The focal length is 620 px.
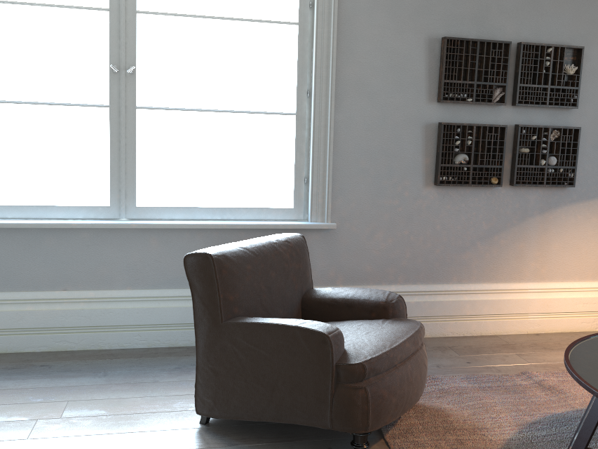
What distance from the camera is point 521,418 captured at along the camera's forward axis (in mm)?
2900

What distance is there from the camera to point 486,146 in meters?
4.06

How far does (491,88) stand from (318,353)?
8.03ft

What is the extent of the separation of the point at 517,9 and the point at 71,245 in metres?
3.22

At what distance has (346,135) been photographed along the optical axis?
13.0ft

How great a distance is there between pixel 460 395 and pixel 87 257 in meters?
2.28

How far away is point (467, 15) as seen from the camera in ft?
13.1

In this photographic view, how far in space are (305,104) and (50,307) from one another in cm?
197

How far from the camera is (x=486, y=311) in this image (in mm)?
4245

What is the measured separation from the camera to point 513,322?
14.1ft

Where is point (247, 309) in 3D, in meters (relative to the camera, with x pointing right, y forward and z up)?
(-0.23, 2.80, -0.38)

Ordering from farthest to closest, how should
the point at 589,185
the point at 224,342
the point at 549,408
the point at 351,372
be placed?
the point at 589,185
the point at 549,408
the point at 224,342
the point at 351,372

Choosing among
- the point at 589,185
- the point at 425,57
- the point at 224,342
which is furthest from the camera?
the point at 589,185

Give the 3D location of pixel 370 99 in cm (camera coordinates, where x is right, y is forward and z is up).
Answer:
(46, 395, 80)

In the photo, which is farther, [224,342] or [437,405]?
[437,405]

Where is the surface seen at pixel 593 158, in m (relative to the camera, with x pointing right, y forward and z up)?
(2.07, 4.29, 0.46)

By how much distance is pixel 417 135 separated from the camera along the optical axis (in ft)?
13.3

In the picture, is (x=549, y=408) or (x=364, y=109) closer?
(x=549, y=408)

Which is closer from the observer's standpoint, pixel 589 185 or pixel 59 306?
pixel 59 306

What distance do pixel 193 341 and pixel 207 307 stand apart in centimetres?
128

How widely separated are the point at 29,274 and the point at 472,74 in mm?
3024

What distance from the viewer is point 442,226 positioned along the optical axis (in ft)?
13.6

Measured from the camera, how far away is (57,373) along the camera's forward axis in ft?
11.2
